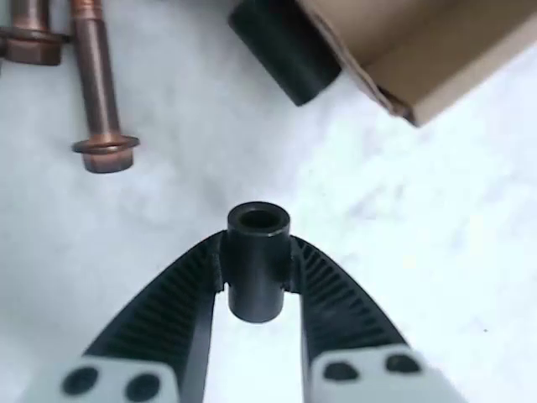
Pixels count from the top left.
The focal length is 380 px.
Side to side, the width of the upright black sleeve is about 2 centimeters.
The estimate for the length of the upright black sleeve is 4 centimeters.
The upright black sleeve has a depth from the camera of 12 centimeters.
